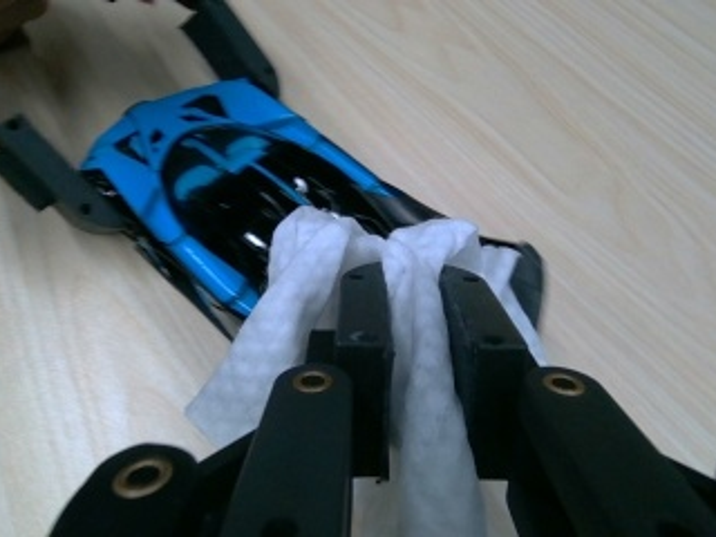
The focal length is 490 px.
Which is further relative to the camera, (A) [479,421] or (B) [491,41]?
(B) [491,41]

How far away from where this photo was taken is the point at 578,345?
15.1cm

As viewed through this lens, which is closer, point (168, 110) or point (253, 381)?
point (253, 381)

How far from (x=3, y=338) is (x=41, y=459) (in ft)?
0.128

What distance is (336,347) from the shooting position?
65 mm

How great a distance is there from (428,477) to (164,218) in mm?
106

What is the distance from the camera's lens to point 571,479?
51 millimetres

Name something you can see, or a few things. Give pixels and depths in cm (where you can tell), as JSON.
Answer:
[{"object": "white wet wipe", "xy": [334, 303]}, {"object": "car", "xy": [211, 177], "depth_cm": 14.6}]

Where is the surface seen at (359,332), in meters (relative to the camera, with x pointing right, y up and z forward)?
(0.000, -0.009, 0.067)

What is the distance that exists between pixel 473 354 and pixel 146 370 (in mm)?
106

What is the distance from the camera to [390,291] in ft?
0.266

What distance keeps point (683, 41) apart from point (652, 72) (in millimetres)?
37

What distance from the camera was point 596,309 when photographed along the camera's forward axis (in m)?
0.158

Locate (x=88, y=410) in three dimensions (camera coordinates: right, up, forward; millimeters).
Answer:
(-73, -38, 131)

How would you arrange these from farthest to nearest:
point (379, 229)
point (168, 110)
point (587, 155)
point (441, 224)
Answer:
point (587, 155) → point (168, 110) → point (379, 229) → point (441, 224)

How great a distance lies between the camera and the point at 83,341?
0.141 m

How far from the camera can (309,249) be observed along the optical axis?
0.080 meters

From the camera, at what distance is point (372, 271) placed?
0.083 m
